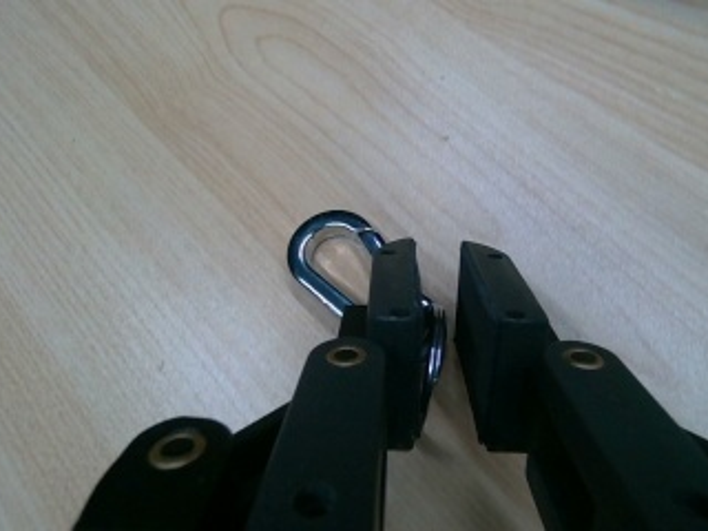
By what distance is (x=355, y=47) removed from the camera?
15.0 cm

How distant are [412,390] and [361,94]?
0.10m

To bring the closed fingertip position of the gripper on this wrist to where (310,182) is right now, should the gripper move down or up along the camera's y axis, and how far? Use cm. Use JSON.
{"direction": "up", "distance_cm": 3.0}

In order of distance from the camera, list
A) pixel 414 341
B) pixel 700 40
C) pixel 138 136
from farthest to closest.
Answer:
pixel 138 136, pixel 700 40, pixel 414 341

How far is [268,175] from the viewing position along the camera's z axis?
0.14 m

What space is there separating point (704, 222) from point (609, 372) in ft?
0.23

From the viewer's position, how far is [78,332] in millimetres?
134

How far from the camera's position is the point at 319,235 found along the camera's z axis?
12.8 centimetres

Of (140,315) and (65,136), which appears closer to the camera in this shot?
(140,315)

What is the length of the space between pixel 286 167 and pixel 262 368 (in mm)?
57

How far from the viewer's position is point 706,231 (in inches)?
4.22

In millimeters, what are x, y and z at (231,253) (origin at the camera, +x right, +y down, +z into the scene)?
(-33, -3, 133)

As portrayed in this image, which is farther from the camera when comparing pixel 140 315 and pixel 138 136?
pixel 138 136

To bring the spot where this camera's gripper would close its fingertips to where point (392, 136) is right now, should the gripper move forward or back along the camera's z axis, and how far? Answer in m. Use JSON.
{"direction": "forward", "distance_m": 0.025}

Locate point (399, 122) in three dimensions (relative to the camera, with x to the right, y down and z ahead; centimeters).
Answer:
(1.3, -4.1, 13.7)

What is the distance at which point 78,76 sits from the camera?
172mm

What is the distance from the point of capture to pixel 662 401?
9.7 centimetres

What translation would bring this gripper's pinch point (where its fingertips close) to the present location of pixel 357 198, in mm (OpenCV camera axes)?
(-18, -25, 20)

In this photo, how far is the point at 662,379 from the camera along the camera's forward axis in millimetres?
98

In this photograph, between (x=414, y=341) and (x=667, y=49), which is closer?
(x=414, y=341)

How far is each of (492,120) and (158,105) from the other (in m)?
0.10

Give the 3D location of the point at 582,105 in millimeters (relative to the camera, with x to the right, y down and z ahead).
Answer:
(63, -44, 126)

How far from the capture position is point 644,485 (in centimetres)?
4.7

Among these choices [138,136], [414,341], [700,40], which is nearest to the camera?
[414,341]

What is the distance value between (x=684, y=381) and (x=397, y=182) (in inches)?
3.26

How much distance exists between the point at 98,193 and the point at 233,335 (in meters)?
0.07

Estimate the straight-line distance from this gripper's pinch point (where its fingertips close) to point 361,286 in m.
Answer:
0.02
